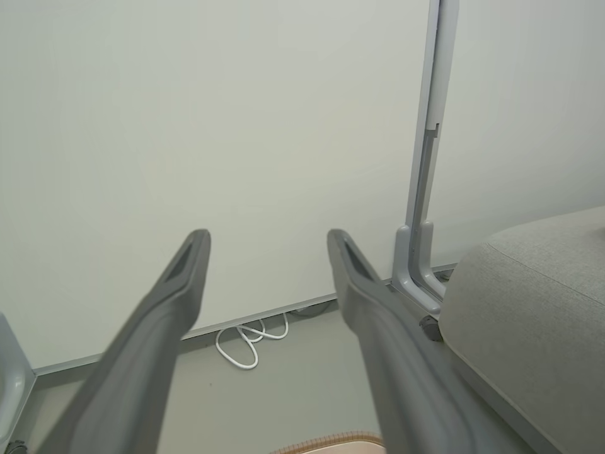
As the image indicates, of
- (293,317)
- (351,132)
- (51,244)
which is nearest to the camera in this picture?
(51,244)

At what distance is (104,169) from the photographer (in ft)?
1.747

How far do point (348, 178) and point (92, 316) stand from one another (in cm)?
65.4

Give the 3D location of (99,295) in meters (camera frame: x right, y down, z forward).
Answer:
(-0.430, 0.146, 0.616)

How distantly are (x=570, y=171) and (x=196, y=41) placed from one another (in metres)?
1.224

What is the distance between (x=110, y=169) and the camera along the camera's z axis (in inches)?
21.12

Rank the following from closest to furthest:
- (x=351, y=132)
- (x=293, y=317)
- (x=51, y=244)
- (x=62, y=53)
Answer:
(x=62, y=53) → (x=51, y=244) → (x=351, y=132) → (x=293, y=317)

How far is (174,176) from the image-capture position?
23.02 inches

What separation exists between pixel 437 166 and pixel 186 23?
67.4 cm

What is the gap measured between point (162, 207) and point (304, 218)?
318 mm

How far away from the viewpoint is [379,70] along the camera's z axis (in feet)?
2.187

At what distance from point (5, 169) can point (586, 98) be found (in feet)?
4.900

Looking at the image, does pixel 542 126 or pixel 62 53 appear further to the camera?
pixel 542 126

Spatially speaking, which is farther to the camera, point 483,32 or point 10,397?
point 483,32

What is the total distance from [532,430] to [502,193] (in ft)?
2.236

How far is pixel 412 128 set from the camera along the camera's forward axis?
758 millimetres

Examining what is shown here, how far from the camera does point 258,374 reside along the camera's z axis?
0.724 meters

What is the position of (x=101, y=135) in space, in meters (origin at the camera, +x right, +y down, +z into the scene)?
(-0.358, -0.164, 0.510)

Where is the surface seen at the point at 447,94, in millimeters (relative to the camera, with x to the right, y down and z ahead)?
(351, -322, 757)

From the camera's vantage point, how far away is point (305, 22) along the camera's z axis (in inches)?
22.43

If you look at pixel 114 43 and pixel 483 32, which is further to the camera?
pixel 483 32

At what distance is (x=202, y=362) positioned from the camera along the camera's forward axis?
74.9cm

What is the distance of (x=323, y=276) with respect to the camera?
82.9 cm
